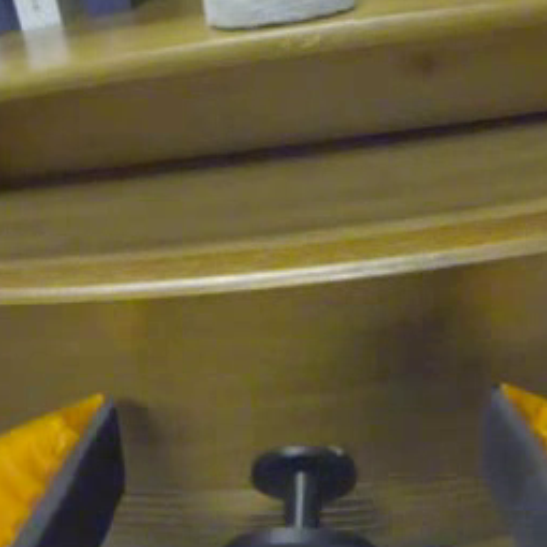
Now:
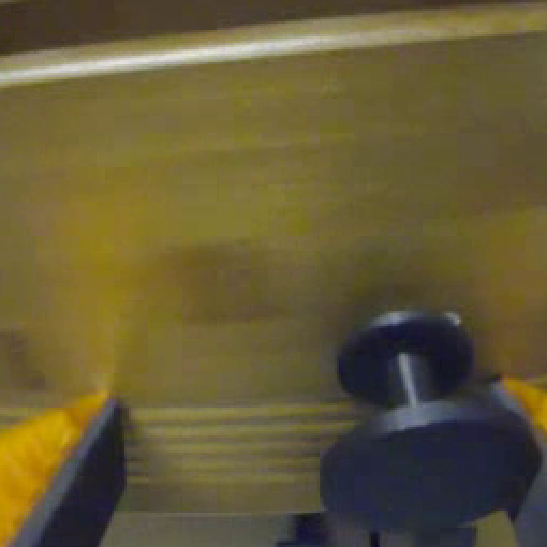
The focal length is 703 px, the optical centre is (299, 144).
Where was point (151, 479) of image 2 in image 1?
[171, 441]
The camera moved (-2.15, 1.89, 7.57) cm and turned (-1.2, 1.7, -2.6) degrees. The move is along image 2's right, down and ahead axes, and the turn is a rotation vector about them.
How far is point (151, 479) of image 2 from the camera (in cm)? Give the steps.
Same point in image 1: (171, 441)
Lens distortion: too large to triangulate
Depth by eye: about 15.8 cm
